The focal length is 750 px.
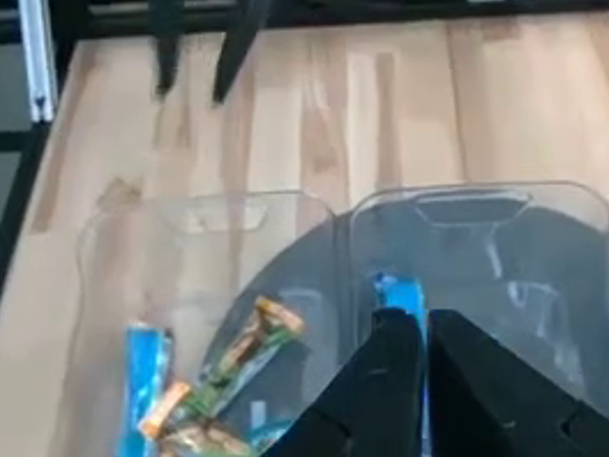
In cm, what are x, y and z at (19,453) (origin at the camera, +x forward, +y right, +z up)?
(53.2, -19.4, -15.4)

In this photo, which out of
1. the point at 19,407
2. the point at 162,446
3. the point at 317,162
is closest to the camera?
the point at 162,446

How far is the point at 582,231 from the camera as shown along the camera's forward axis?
57.9 centimetres

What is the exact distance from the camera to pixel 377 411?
73 millimetres

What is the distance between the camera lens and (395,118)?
2.220 feet

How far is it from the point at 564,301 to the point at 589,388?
0.232 ft

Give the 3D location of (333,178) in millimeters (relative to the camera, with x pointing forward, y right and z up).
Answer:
(643, 26, 43)

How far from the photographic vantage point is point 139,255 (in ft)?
2.029

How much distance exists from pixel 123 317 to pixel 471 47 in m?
0.408

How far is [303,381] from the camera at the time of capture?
535 millimetres

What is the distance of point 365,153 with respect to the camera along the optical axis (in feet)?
2.154

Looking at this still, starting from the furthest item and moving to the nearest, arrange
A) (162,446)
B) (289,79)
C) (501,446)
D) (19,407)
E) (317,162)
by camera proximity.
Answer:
1. (289,79)
2. (317,162)
3. (19,407)
4. (162,446)
5. (501,446)

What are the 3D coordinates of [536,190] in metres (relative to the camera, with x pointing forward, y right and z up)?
(0.611, 0.193, 0.032)

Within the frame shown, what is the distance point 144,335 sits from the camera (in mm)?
557

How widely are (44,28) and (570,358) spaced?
1.783ft

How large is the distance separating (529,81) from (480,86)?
4.5cm

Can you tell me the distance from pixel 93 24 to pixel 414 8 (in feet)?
1.057

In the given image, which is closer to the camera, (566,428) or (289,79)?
(566,428)

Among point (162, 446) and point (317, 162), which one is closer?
point (162, 446)

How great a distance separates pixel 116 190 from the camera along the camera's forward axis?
2.169 feet

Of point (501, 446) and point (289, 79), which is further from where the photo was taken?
point (289, 79)

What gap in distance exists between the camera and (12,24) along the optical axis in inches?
30.95

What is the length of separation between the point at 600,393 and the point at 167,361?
1.001 ft
